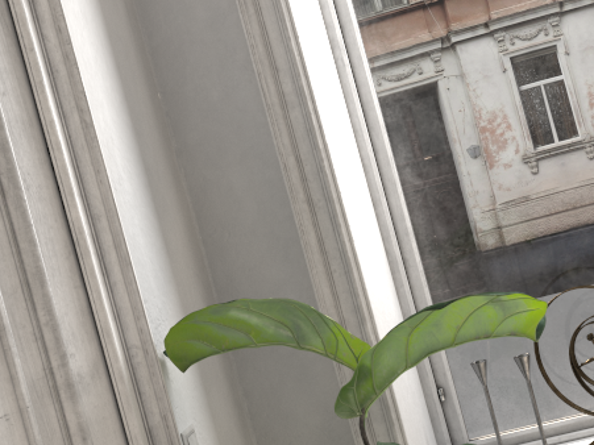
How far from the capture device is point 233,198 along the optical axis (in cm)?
280

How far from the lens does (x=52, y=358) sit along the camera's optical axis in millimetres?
2057

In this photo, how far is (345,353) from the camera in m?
2.32

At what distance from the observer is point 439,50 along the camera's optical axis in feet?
10.4

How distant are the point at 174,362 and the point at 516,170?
50.7 inches

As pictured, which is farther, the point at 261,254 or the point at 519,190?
the point at 519,190

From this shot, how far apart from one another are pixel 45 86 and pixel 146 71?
0.66m

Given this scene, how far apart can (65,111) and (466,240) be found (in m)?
1.39

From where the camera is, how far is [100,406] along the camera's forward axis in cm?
211

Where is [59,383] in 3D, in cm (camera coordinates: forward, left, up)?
(206, 41, -28)

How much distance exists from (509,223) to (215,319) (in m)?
1.19

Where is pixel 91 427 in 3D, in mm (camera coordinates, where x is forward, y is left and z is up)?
(2081, 357, -357)

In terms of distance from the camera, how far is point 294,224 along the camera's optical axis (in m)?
2.78

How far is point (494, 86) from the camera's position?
3162 mm

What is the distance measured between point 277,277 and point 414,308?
566 millimetres

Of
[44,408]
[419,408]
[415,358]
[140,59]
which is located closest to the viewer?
[44,408]

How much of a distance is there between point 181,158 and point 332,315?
1.71ft

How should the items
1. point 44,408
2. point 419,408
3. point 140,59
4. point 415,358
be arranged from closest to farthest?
1. point 44,408
2. point 415,358
3. point 140,59
4. point 419,408

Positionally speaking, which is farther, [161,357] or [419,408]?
[419,408]

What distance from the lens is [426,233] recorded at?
10.6 ft

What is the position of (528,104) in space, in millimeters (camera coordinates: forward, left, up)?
(3150, -633, 322)

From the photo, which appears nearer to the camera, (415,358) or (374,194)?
(415,358)

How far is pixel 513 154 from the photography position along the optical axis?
10.4 ft
